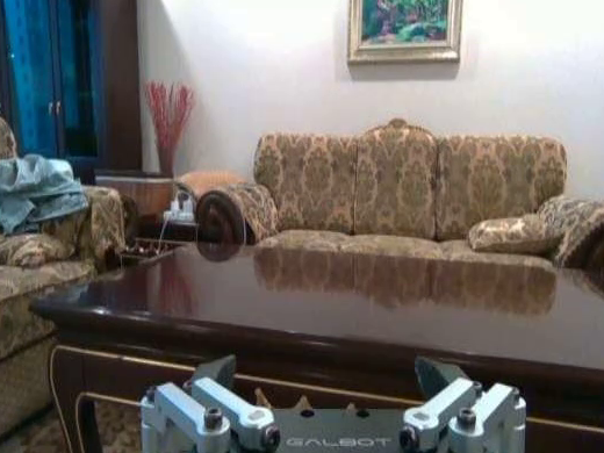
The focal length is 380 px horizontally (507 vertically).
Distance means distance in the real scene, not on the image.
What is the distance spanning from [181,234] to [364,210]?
118.5 cm

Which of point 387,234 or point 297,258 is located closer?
point 297,258

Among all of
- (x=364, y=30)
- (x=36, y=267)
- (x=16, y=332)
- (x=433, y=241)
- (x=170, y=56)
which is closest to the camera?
(x=16, y=332)

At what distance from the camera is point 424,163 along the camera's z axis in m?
2.48

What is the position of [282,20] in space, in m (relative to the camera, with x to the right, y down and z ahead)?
(-0.146, -1.187, 2.932)

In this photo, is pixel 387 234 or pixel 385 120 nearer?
pixel 387 234

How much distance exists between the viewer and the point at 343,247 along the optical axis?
6.698 feet

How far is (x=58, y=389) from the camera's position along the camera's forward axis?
3.365 ft

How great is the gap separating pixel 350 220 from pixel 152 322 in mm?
1781

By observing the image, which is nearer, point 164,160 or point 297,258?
point 297,258

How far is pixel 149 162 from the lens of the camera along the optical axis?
10.852 feet

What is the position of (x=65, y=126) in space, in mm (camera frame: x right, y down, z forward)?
(-1886, -600, 3036)

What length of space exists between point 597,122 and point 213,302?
2.71m

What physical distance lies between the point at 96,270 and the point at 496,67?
2.62 metres

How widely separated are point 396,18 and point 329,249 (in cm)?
148.5

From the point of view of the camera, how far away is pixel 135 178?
2.44 m

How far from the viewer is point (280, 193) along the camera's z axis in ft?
8.75

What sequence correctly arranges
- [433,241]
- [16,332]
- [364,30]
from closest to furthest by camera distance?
[16,332], [433,241], [364,30]

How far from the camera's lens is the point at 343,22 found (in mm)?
2829

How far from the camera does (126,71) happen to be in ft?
10.14

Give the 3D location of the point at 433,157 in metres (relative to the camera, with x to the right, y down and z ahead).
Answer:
(0.867, -0.341, 2.476)

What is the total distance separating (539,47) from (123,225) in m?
2.71

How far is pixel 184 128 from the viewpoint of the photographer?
318.7cm
